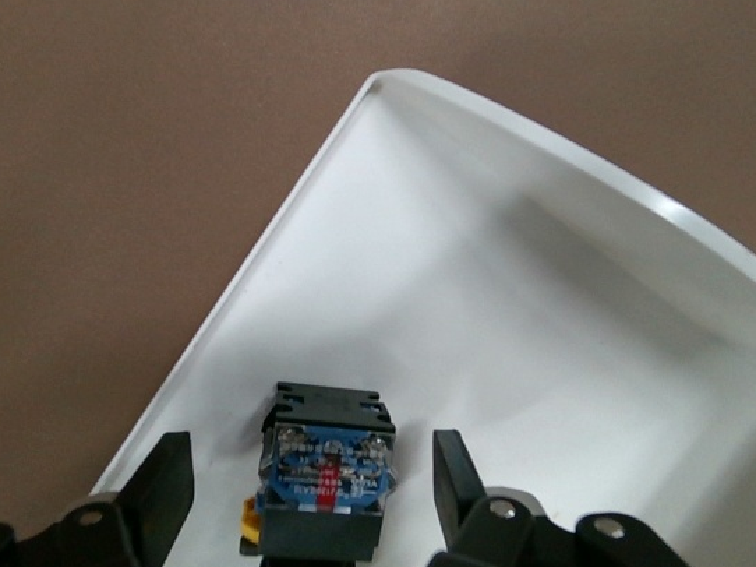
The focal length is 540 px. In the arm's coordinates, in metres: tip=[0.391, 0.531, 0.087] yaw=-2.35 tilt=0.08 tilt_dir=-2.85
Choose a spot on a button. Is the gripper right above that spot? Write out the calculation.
Button: at (324, 465)
Going straight down, the gripper lands at: (312, 451)
Gap right in the image ≈ 0.003 m
Gap up in the image ≈ 0.006 m (as if seen from straight overhead; perspective puts the point's pixel below the landing spot)
Image right, in the arm's axes = (cos(yaw), sin(yaw)) = (cos(-2.35), sin(-2.35)) = (-0.703, -0.711)
Image up, in the arm's axes = (-sin(yaw), cos(yaw)) = (0.711, -0.703)
Move = gap right × image right + gap up × image up = 0.003 × (-0.703, -0.711) + 0.006 × (0.711, -0.703) = (0.002, -0.006) m
Goal = tip + move = (0.391, 0.531) + (0.002, -0.006) = (0.393, 0.525) m
Length of the move = √(0.002² + (-0.006)²) = 0.006 m
Lined up (within 0.02 m)? 0.006 < 0.02, so yes
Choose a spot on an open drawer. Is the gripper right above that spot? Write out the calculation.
Open drawer: at (484, 324)
Going straight down, the gripper lands at: (312, 451)
Gap right in the image ≈ 0.057 m
Gap up in the image ≈ 0.034 m
Image right, in the arm's axes = (cos(yaw), sin(yaw)) = (cos(-2.35), sin(-2.35)) = (-0.703, -0.711)
Image up, in the arm's axes = (-sin(yaw), cos(yaw)) = (0.711, -0.703)
Move = gap right × image right + gap up × image up = 0.057 × (-0.703, -0.711) + 0.034 × (0.711, -0.703) = (-0.016, -0.064) m
Goal = tip + move = (0.391, 0.531) + (-0.016, -0.064) = (0.375, 0.467) m
Length of the move = √((-0.016)² + (-0.064)²) = 0.066 m
Lined up (within 0.02 m)? 0.066 ≥ 0.02, so no
